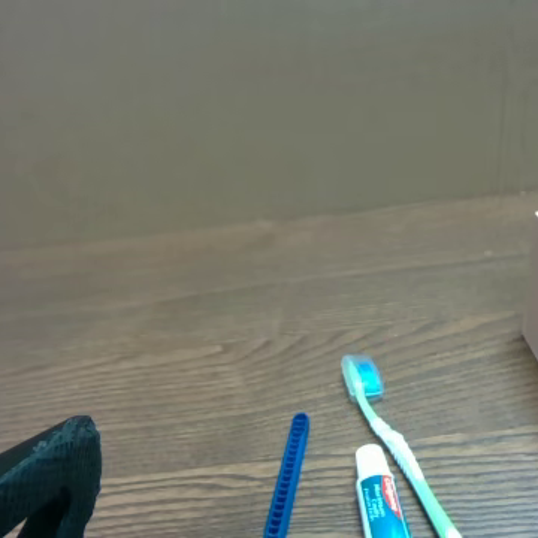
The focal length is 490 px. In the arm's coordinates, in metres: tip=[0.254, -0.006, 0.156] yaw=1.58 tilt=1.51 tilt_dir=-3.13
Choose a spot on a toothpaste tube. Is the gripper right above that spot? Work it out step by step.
Toothpaste tube: pixel (383, 501)
Spot straight below the gripper: below the picture
Offset right in the picture ≈ 0.010 m
Offset up in the picture ≈ 0.087 m
Picture right, in the arm's axes = (cos(yaw), sin(yaw)) = (cos(1.58), sin(1.58)) = (-0.009, 1.000)
Picture up, in the arm's axes = (-sin(yaw), cos(yaw)) = (-1.000, -0.009)
Move = offset right · picture right + offset up · picture up = 0.010 · (-0.009, 1.000) + 0.087 · (-1.000, -0.009) = (-0.087, 0.009) m
Target = tip + move = (0.254, -0.006) + (-0.087, 0.009) = (0.167, 0.003) m
Distance to move = √((-0.087)² + 0.009²) = 0.087 m
Lined up (within 0.02 m)? 0.087 ≥ 0.02, so no
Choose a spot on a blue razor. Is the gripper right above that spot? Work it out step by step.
Blue razor: pixel (286, 478)
Spot straight below the gripper: below the picture
Offset right in the picture ≈ -0.045 m
Offset up in the picture ≈ 0.115 m
Picture right, in the arm's axes = (cos(yaw), sin(yaw)) = (cos(1.58), sin(1.58)) = (-0.009, 1.000)
Picture up, in the arm's axes = (-sin(yaw), cos(yaw)) = (-1.000, -0.009)
Move = offset right · picture right + offset up · picture up = -0.045 · (-0.009, 1.000) + 0.115 · (-1.000, -0.009) = (-0.115, -0.046) m
Target = tip + move = (0.254, -0.006) + (-0.115, -0.046) = (0.139, -0.052) m
Distance to move = √((-0.115)² + (-0.046)²) = 0.124 m
Lined up (within 0.02 m)? 0.124 ≥ 0.02, so no
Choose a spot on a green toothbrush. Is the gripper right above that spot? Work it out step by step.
Green toothbrush: pixel (384, 434)
Spot straight below the gripper: below the picture
Offset right in the picture ≈ 0.013 m
Offset up in the picture ≈ 0.139 m
Picture right, in the arm's axes = (cos(yaw), sin(yaw)) = (cos(1.58), sin(1.58)) = (-0.009, 1.000)
Picture up, in the arm's axes = (-sin(yaw), cos(yaw)) = (-1.000, -0.009)
Move = offset right · picture right + offset up · picture up = 0.013 · (-0.009, 1.000) + 0.139 · (-1.000, -0.009) = (-0.139, 0.012) m
Target = tip + move = (0.254, -0.006) + (-0.139, 0.012) = (0.115, 0.006) m
Distance to move = √((-0.139)² + 0.012²) = 0.140 m
Lined up (within 0.02 m)? 0.140 ≥ 0.02, so no
